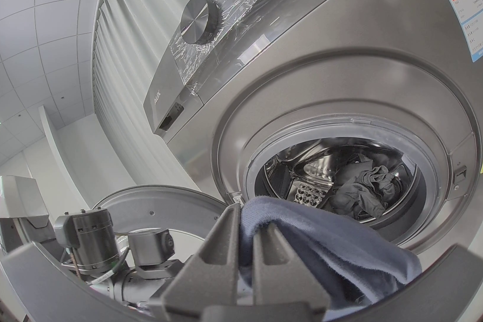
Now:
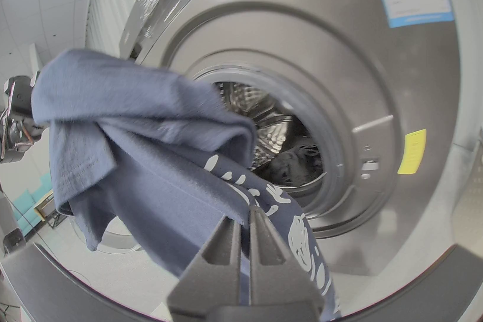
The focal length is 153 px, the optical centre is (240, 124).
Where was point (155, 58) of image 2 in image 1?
[209, 120]
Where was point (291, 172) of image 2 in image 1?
[366, 204]
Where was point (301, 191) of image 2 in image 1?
[384, 221]
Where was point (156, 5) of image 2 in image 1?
[209, 55]
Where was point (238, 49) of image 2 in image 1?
[335, 100]
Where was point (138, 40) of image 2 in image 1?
[179, 99]
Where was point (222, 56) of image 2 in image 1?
[312, 110]
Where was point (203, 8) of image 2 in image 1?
[287, 56]
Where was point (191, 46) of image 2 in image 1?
[263, 102]
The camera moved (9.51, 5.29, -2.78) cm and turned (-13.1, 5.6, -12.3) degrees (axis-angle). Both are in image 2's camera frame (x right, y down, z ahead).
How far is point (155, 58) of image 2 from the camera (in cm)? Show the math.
Match in image 1: (209, 120)
Lens distortion: too large to triangulate
Depth ≈ 25.5 cm
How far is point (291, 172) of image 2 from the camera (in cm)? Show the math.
Match in image 1: (366, 204)
Lens distortion: too large to triangulate
Depth ≈ 35.5 cm
